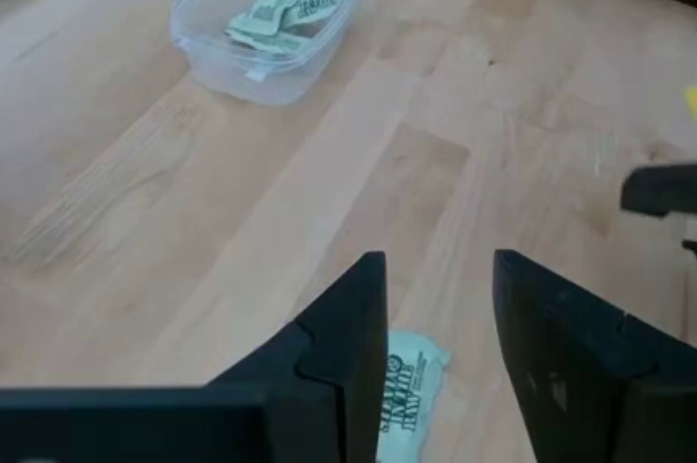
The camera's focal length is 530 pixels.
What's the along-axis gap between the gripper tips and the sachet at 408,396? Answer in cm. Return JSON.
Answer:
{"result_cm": 8.8}
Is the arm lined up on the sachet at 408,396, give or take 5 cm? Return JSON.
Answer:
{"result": false}
